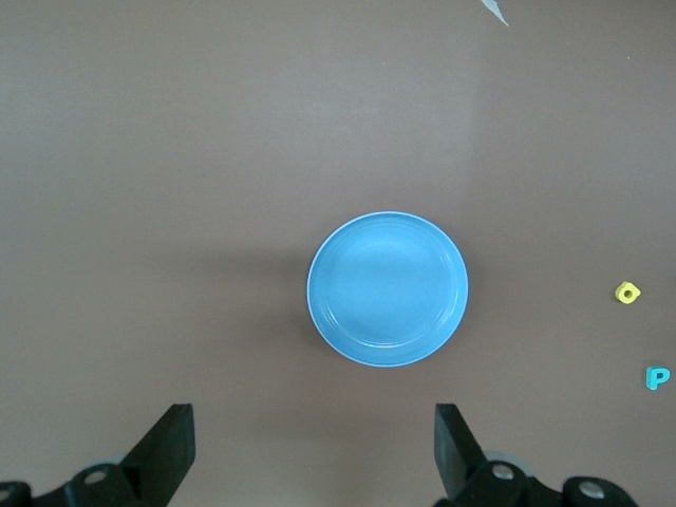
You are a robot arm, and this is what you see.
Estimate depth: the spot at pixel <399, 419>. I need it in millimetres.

561 mm.

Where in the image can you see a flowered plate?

Not in the image.

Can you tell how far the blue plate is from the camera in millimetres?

522 mm.

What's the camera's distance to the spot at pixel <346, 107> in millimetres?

484 mm.

